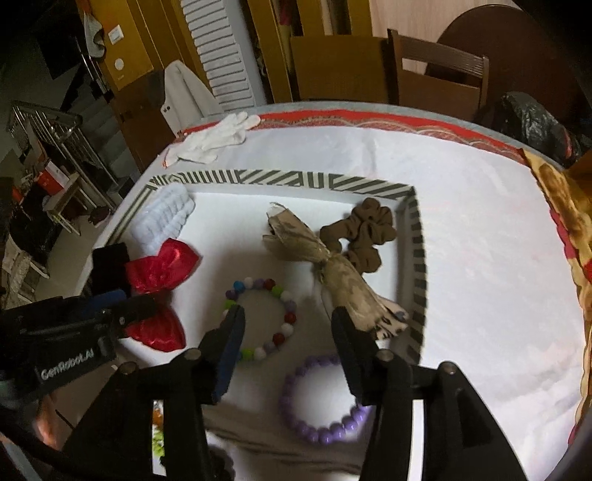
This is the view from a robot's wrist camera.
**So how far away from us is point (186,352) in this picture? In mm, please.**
around 76 millimetres

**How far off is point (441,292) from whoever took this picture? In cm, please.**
around 15.8 centimetres

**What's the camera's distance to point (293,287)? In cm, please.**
around 18.5 centimetres

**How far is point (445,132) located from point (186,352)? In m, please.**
around 0.451 metres

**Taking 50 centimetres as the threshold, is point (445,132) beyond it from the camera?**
no

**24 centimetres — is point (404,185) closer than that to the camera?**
yes

